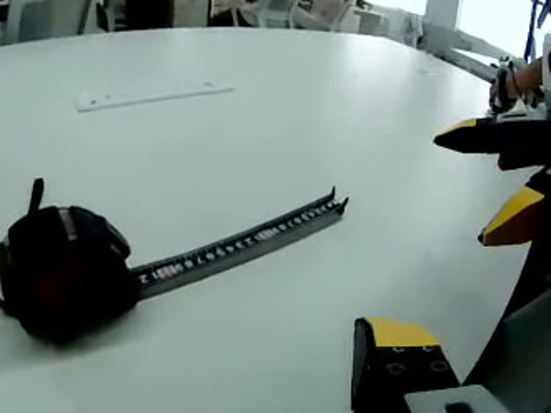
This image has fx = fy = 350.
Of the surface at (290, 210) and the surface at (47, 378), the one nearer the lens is the surface at (47, 378).
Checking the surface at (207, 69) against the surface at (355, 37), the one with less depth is the surface at (207, 69).
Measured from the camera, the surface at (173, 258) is 11.0 in away.
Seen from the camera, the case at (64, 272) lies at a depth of 6.8 in.
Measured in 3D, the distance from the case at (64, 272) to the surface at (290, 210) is 9.6 in.
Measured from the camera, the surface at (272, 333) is 10.0 in away.
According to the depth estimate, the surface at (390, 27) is 182.5 in from the camera.
